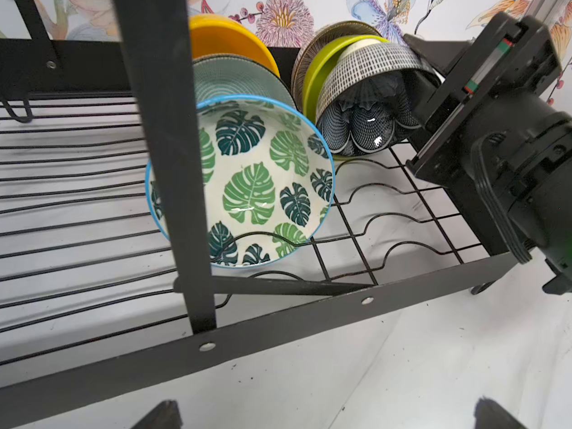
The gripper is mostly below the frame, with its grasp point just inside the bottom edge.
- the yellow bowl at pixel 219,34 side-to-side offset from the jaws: left: 8 centimeters
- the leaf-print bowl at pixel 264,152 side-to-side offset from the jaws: left: 5 centimeters
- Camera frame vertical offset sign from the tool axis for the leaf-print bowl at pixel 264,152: up
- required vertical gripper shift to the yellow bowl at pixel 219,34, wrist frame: up: 12 centimeters
